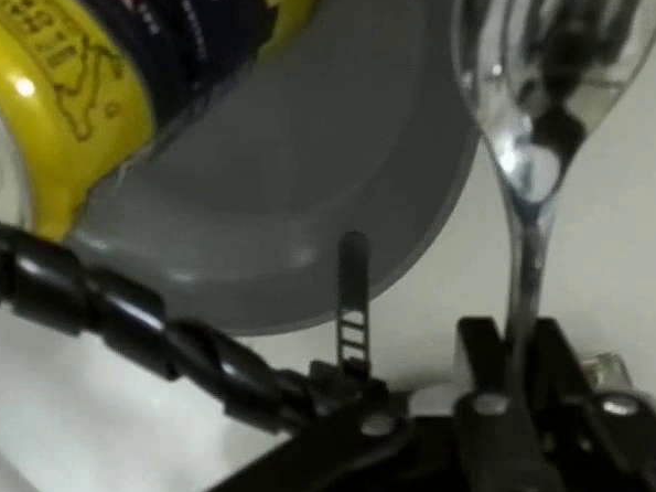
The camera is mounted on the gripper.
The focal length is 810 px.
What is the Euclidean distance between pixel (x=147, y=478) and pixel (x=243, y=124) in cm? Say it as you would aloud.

twenty-one centimetres

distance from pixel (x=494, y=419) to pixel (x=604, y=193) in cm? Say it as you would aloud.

twenty centimetres

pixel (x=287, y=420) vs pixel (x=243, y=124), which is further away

pixel (x=243, y=124)

